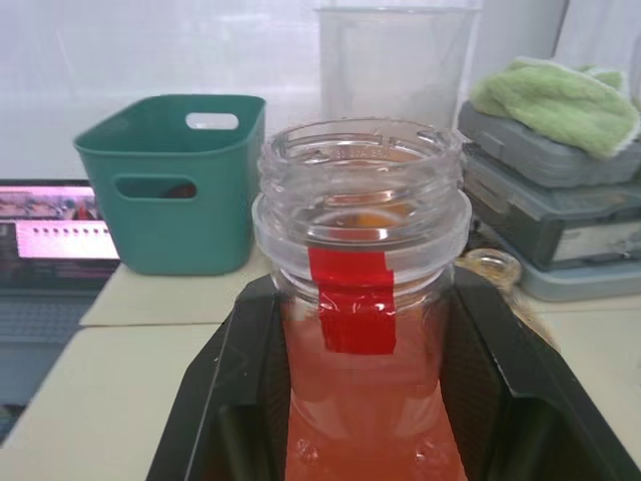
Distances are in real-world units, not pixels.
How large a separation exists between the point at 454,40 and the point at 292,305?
439 millimetres

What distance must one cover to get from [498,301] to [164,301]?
39.5 cm

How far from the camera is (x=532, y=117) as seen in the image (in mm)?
418

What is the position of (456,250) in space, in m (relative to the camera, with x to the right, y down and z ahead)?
(0.024, 0.001, 0.070)

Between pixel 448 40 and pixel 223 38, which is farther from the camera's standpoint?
pixel 223 38

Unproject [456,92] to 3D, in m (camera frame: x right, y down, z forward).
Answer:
(0.163, -0.179, 0.472)

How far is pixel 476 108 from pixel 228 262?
355 mm

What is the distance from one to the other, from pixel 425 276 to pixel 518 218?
39.1 cm

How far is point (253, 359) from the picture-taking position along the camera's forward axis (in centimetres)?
6.3

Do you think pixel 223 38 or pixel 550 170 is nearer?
pixel 550 170

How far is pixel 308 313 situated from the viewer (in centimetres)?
7.2

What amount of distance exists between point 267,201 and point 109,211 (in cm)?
38.4

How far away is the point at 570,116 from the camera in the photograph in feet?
1.307

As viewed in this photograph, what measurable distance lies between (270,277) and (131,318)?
361mm

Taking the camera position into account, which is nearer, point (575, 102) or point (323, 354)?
point (323, 354)

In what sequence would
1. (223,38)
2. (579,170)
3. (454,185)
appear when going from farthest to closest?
(223,38) → (579,170) → (454,185)

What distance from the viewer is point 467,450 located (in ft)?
0.230

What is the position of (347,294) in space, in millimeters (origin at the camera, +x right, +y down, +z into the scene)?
(4, 9, 67)

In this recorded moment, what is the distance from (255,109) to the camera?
54.8cm

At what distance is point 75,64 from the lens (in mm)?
718

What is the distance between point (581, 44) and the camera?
2.321 feet

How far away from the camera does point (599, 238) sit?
39.0cm

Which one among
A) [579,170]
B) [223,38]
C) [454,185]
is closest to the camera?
[454,185]
